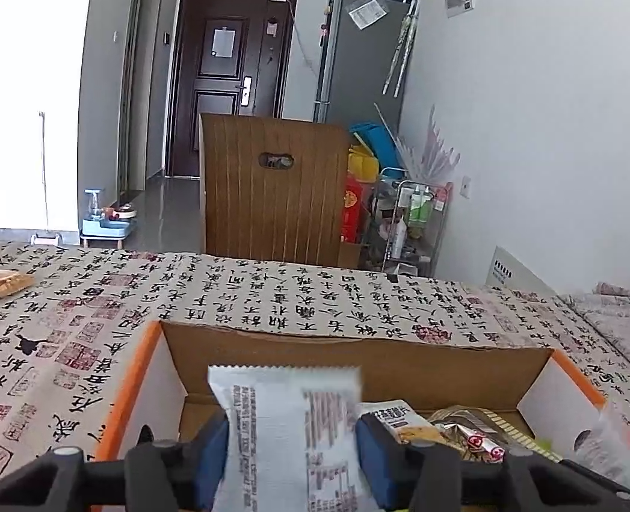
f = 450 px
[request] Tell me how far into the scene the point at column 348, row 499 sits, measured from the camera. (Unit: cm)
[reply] 12.7 centimeters
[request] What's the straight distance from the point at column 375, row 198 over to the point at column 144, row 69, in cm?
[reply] 251.3 centimeters
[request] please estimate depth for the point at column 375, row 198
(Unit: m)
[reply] 2.378 meters
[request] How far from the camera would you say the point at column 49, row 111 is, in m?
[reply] 2.238 meters
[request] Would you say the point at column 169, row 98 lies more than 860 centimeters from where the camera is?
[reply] no
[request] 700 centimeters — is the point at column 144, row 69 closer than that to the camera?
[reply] yes
